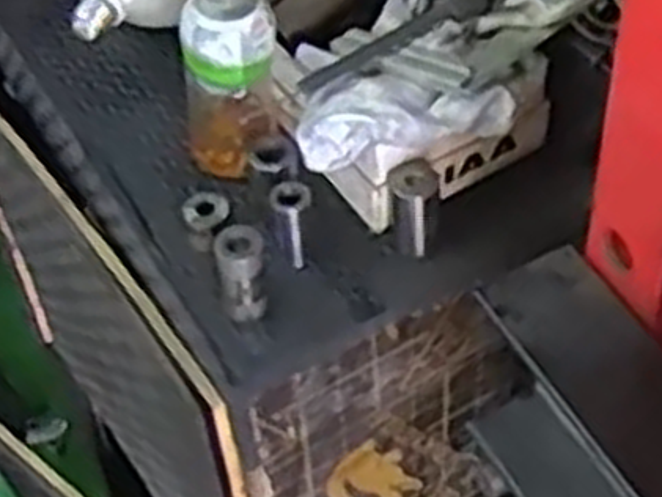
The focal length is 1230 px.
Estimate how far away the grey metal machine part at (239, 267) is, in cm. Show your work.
Edges: (237, 222), (242, 323)
Real size ≈ 5.9 cm
Apparent size = √((242 − 237)² + (323 − 222)²) = 101 px
Distance from the camera = focal length × real size ÷ apparent size = 1230 × 5.9 ÷ 101 = 71.9 cm
